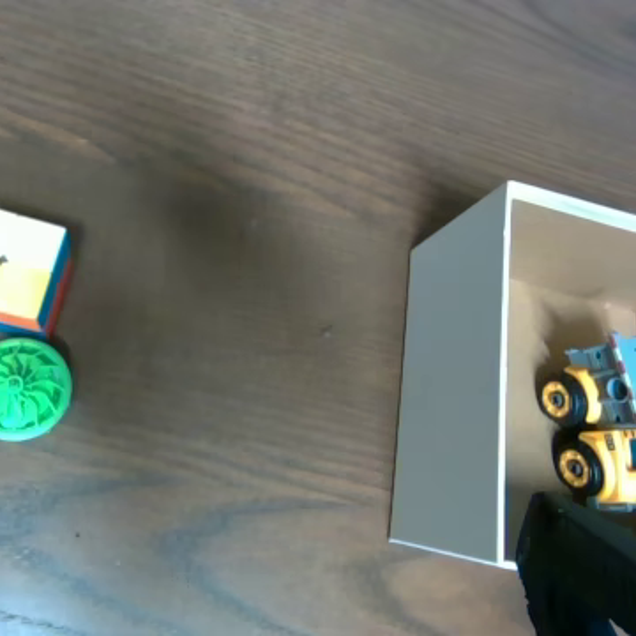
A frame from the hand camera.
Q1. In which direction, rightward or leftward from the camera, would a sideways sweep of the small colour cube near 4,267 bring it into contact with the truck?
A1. Rightward.

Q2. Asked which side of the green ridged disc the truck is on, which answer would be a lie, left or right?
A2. Left.

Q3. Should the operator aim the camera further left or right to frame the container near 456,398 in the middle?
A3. Right.

